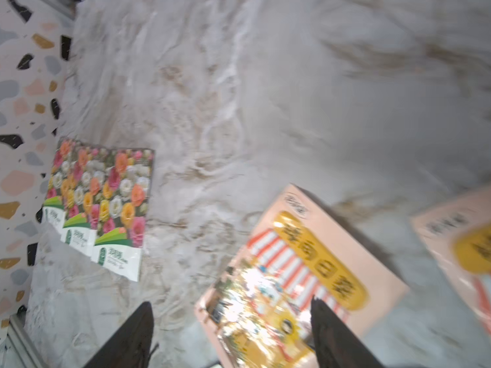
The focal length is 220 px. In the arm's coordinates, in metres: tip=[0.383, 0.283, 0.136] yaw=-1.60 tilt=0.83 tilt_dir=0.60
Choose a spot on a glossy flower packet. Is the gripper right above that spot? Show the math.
Glossy flower packet: at (100, 182)
Going straight down, the gripper lands at: (305, 271)
Offset right in the picture ~ -0.333 m
Offset up in the picture ~ 0.103 m
Picture right, in the arm's axes = (cos(yaw), sin(yaw)) = (cos(-1.60), sin(-1.60)) = (-0.029, -1.000)
Picture up, in the arm's axes = (-sin(yaw), cos(yaw)) = (1.000, -0.029)
Move = offset right * picture right + offset up * picture up = -0.333 * (-0.029, -1.000) + 0.103 * (1.000, -0.029) = (0.113, 0.330) m
Target = tip + move = (0.383, 0.283) + (0.113, 0.330) = (0.496, 0.613) m
Length of the move = sqrt(0.113**2 + 0.330**2) = 0.349 m
Lined up (within 0.02 m)? 0.349 >= 0.02, so no
